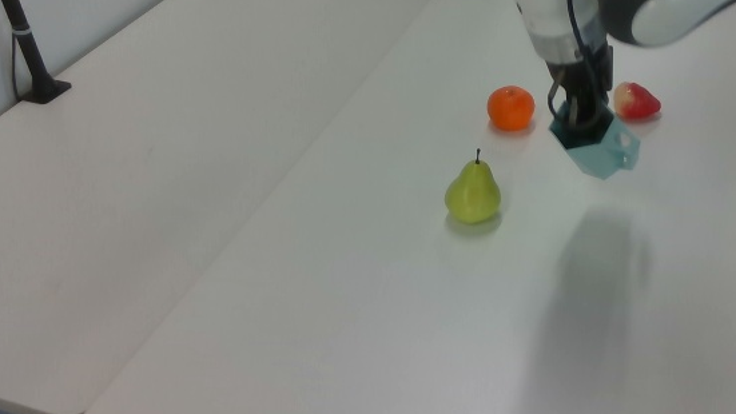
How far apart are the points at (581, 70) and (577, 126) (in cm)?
7.8
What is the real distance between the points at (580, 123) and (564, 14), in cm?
16.7
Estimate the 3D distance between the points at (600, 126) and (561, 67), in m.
0.14
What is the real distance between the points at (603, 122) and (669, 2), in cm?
31.4
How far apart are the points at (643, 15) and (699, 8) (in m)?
0.05
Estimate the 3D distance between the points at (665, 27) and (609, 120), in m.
0.31
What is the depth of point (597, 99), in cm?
100.0
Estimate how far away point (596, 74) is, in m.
0.94
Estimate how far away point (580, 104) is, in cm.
97.8
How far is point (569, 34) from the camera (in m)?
0.88
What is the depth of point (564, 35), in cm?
87.9
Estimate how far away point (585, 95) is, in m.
0.98
